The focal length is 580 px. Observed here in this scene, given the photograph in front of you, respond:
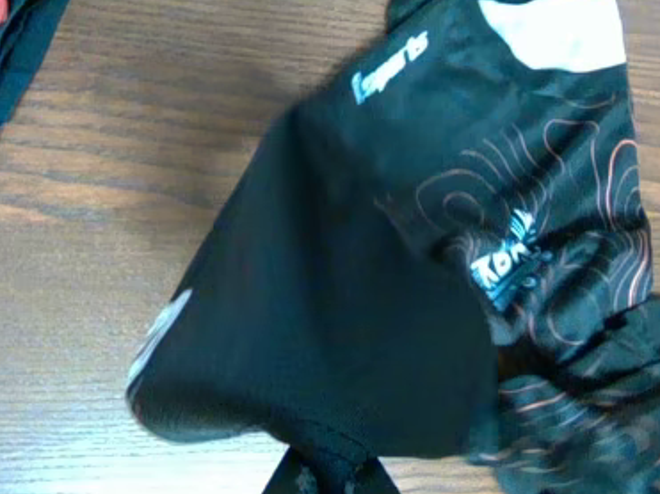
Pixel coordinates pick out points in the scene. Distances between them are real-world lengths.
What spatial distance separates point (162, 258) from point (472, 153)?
0.630ft

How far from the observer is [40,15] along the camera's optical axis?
0.981ft

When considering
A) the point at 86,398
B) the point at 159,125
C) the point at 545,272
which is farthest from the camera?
the point at 545,272

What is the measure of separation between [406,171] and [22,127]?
0.208 m

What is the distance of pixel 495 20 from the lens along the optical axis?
1.191ft

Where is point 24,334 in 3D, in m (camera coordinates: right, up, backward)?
(-0.152, -0.044, -0.284)

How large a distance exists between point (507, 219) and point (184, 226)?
0.621 ft

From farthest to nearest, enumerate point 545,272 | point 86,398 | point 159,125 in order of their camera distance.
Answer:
point 545,272
point 159,125
point 86,398

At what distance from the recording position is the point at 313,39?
1.128 ft

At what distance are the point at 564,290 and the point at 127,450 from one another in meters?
0.264

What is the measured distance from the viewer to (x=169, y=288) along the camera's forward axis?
304 mm

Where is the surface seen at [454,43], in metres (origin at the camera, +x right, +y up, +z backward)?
(0.076, 0.123, -0.354)

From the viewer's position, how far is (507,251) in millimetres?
344

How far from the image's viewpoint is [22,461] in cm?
27.6

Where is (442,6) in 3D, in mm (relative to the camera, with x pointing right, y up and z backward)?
(67, 144, -349)

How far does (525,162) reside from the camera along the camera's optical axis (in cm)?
36.1

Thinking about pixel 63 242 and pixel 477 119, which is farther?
pixel 477 119

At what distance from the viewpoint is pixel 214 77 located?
326mm

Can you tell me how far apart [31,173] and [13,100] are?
0.037 metres

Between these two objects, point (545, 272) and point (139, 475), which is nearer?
point (139, 475)

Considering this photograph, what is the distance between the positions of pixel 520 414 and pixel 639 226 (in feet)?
0.481

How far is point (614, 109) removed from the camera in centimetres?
37.3

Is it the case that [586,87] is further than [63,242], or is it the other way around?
[586,87]
